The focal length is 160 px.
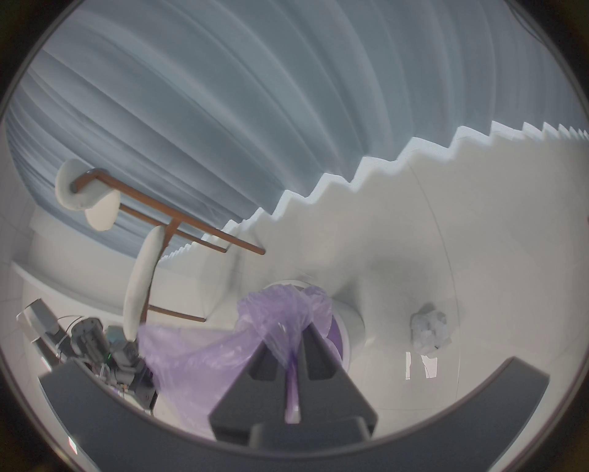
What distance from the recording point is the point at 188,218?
46.1cm

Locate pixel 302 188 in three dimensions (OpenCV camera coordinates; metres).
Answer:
(0.036, -0.198, 0.627)

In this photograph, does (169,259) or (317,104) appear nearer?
(317,104)

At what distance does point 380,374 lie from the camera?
29.3cm

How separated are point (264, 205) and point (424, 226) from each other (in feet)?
2.05

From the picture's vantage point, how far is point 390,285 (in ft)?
1.24

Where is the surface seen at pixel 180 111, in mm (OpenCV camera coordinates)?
(-375, -417, 367)

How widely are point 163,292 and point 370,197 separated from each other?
2179 millimetres

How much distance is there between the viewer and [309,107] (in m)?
0.33

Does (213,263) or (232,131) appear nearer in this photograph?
(232,131)

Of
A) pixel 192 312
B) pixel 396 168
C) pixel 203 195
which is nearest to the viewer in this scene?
pixel 396 168

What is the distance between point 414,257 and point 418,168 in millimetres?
318

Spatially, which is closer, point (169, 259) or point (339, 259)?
point (339, 259)

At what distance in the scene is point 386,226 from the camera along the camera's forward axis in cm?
44.4

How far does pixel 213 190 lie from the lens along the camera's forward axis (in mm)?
665

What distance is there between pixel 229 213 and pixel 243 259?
260 millimetres

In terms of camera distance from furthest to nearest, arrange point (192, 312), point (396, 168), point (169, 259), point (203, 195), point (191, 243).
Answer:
point (169, 259) > point (191, 243) > point (192, 312) > point (203, 195) > point (396, 168)

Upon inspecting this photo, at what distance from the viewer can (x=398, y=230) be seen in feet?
1.37

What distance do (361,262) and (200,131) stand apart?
2.251 feet

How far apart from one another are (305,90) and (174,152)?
54.0 centimetres

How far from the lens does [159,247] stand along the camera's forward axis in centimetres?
38.0

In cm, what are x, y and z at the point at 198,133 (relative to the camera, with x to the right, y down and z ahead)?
(-32.8, -35.7, 43.5)

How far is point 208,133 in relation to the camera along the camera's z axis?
0.46 metres
